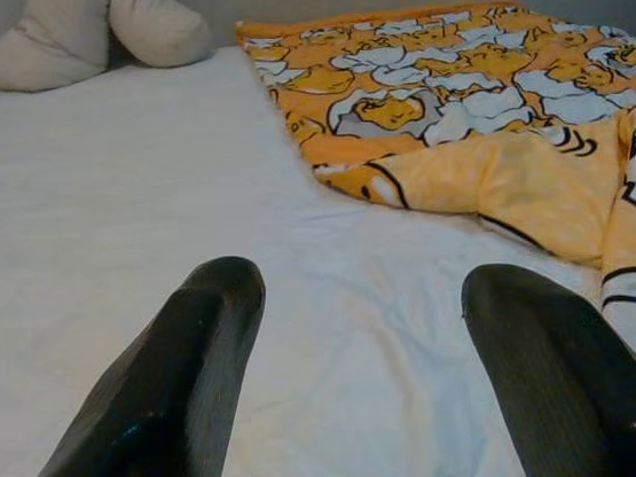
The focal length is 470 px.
Depth of the point at (426, 46) from the viewer, in mm? Digits only.
947

how far away is the point at (347, 106) from the camera in this shot
Measure in mm. Digits only.
708

How far away from the viewer does the point at (358, 28) sit, in mm? Digits only.
1108

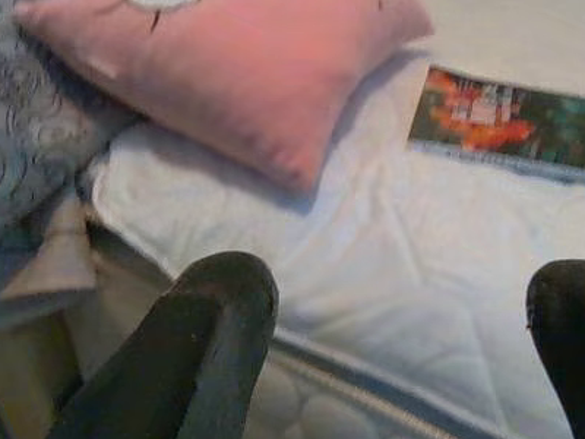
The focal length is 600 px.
Depth of the point at (442, 370) from the viewer, in mm? Digits only.
393

how far away is the point at (440, 119) from the camera in this shot
Measure in mm. Digits only.
548

How far away from the viewer does the point at (243, 403) sit, in mm? Digits only.
91

